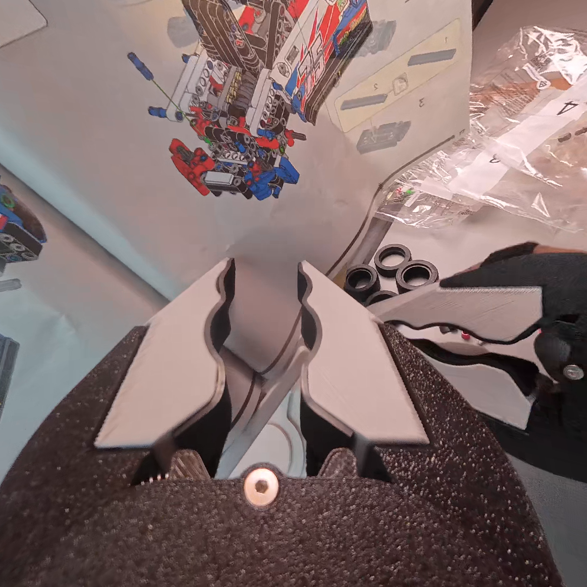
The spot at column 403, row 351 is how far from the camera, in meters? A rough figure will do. Approx. 0.09 m.
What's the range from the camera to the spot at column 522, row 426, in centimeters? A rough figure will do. Approx. 14 cm.
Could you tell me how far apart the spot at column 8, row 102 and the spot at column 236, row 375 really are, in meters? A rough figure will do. Approx. 0.14 m.
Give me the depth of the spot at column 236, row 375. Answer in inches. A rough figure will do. Approx. 6 in.
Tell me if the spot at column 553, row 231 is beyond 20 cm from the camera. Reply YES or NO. YES.
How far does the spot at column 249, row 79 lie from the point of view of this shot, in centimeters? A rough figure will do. Approx. 15 cm.
